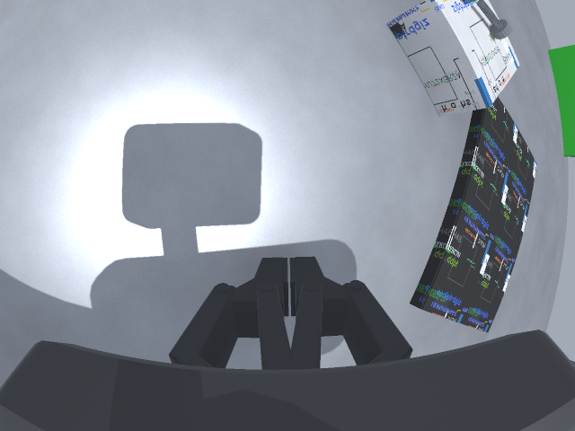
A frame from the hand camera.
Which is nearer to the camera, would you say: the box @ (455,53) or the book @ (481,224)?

The box.

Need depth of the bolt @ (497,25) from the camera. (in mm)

~109 mm.

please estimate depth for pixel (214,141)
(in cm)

~10.9 cm.

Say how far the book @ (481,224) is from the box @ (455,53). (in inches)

~4.5 in.

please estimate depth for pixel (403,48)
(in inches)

~5.4 in.

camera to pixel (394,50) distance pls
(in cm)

~13.8 cm.

